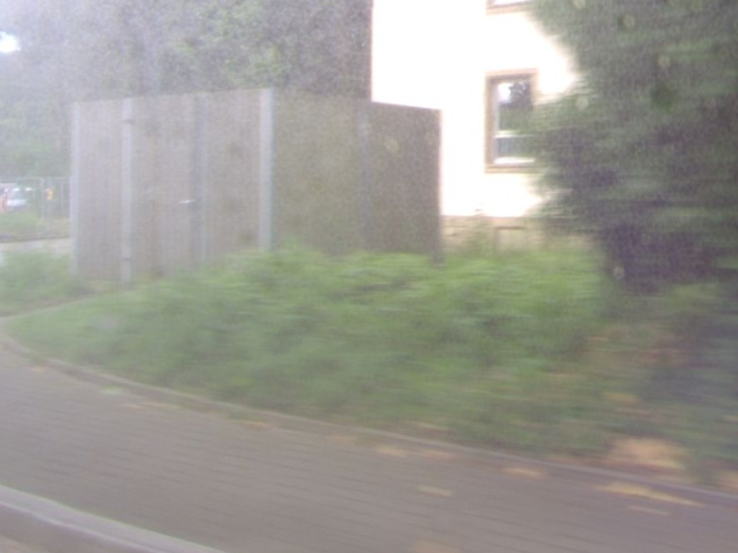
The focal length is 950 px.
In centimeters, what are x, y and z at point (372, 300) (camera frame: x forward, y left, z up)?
(826, -6, -19)

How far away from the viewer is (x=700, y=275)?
6.80m

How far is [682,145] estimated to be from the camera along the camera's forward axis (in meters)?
4.68

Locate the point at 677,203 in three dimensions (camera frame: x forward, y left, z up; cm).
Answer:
(470, -157, 35)

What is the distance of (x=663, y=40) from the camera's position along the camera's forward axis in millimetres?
4344

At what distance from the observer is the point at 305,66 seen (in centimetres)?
2713

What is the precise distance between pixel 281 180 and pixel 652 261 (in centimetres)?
736

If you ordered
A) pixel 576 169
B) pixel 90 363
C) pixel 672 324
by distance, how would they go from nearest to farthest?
pixel 576 169 < pixel 672 324 < pixel 90 363

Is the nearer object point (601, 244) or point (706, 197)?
point (706, 197)

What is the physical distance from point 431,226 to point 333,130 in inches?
92.6

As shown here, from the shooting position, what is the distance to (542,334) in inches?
283

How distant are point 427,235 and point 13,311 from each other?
5.46 m

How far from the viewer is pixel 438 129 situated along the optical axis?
1424 centimetres

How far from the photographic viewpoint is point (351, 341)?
23.3ft

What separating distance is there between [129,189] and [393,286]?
6.44 metres

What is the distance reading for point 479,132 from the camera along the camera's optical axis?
71.1 feet

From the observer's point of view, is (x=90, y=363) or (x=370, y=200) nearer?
(x=90, y=363)

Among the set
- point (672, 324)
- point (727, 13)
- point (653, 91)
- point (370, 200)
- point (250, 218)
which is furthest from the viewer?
point (370, 200)

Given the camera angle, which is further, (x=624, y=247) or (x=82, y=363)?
(x=82, y=363)

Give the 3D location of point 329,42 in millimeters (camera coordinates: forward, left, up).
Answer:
(25543, 1015, 5965)

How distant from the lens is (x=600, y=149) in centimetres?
557

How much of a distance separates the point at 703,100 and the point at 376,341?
356 centimetres

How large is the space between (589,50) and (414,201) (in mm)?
9138
